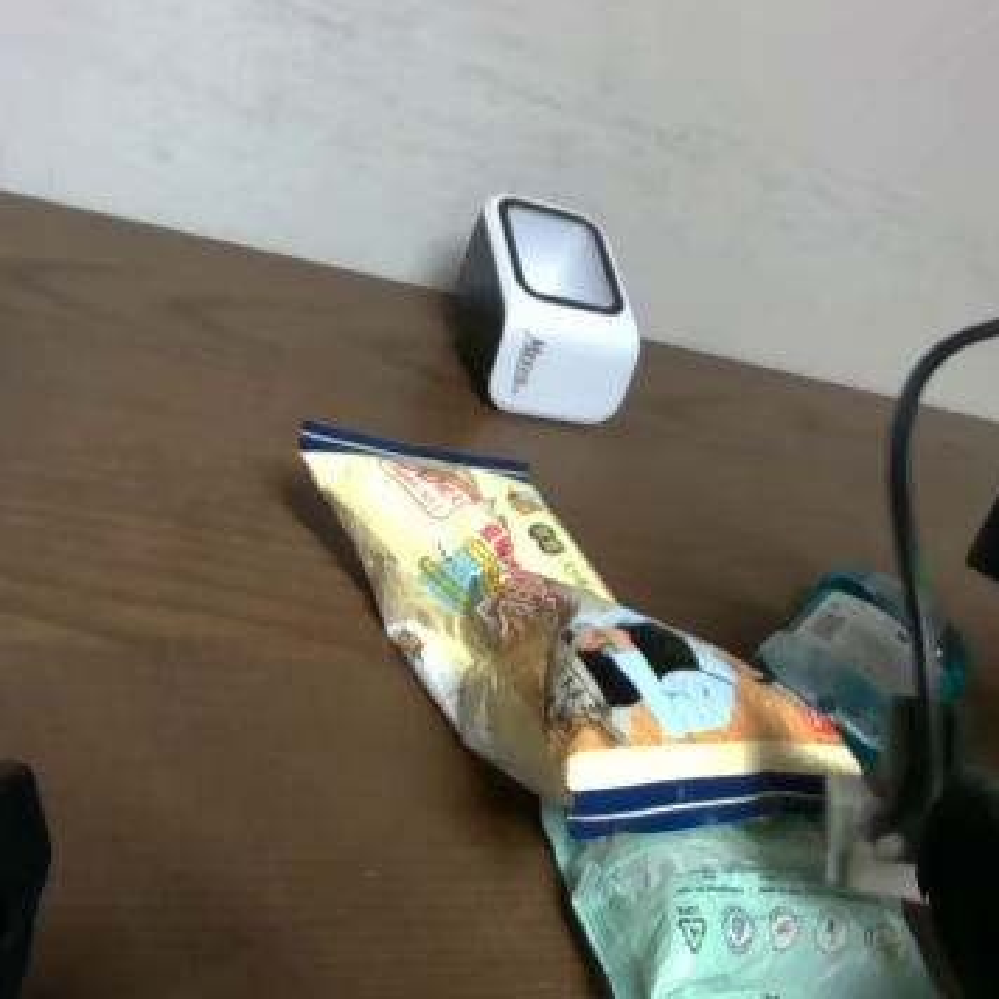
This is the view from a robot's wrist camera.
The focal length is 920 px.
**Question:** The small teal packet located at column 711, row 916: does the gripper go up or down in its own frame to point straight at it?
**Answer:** down

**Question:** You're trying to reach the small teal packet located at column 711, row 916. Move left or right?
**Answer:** right

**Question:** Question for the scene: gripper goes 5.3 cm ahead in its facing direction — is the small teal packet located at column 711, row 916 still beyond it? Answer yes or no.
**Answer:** yes

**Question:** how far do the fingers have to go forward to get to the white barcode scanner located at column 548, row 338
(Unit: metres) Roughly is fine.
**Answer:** 0.41

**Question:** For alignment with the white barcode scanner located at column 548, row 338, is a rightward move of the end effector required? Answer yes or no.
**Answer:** yes

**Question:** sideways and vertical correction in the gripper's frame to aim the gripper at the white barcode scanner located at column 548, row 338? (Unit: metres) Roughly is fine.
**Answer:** right: 0.04, down: 0.07

